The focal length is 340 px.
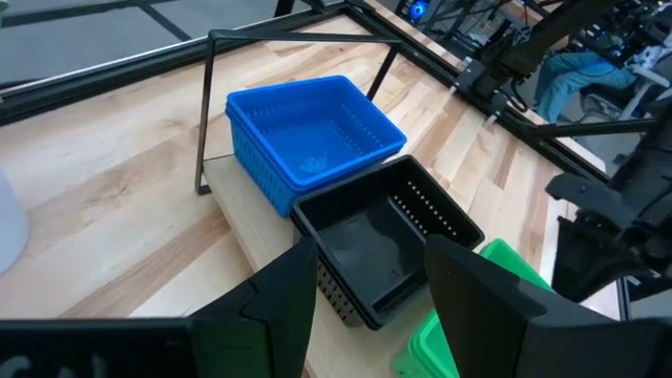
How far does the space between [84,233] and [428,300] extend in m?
0.33

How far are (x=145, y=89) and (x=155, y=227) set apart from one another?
0.20 m

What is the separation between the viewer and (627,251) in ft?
0.96

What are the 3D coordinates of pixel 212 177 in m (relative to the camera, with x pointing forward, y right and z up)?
(0.333, -0.124, 0.014)

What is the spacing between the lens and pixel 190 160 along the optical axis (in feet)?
1.26

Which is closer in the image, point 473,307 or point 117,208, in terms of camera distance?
point 473,307

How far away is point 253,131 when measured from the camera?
0.29 metres

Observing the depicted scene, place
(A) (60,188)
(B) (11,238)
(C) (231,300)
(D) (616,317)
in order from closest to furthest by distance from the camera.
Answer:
(C) (231,300)
(B) (11,238)
(A) (60,188)
(D) (616,317)

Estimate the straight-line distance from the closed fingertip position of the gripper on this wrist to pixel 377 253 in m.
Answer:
0.25

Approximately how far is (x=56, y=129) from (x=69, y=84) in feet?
0.18

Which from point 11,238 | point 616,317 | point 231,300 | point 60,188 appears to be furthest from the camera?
point 616,317

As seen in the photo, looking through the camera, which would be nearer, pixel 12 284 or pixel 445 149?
pixel 12 284

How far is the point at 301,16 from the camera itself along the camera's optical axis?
66.4 cm

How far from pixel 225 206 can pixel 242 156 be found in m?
0.05

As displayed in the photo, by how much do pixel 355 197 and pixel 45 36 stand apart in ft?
6.09

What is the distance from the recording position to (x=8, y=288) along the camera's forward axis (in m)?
0.25

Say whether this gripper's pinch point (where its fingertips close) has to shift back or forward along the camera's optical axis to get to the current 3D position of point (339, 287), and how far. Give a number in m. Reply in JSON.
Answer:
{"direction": "forward", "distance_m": 0.147}

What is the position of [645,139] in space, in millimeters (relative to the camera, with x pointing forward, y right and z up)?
(307, 279, 48)

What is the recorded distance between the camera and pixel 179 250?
31.8cm

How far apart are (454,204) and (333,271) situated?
15.2 cm

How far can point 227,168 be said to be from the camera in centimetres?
34.2

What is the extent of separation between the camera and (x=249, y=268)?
0.33 m

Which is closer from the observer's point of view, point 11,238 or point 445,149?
point 11,238

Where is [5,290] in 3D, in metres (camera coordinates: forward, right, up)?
(0.251, -0.248, -0.073)

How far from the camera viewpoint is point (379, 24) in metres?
0.79

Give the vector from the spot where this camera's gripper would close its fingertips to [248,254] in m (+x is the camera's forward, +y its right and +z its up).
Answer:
(0.194, -0.092, -0.037)

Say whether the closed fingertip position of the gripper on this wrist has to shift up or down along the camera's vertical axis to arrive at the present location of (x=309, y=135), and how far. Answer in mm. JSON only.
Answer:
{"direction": "up", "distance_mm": 83}
